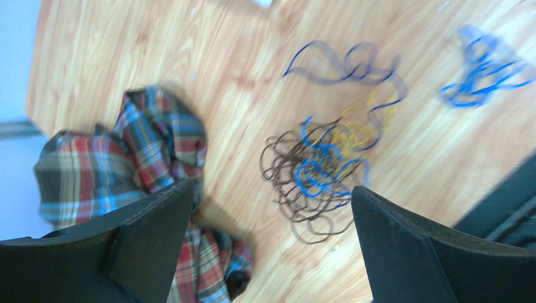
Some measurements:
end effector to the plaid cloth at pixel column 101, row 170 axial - 0.115 m
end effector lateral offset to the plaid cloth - left by 0.215 m
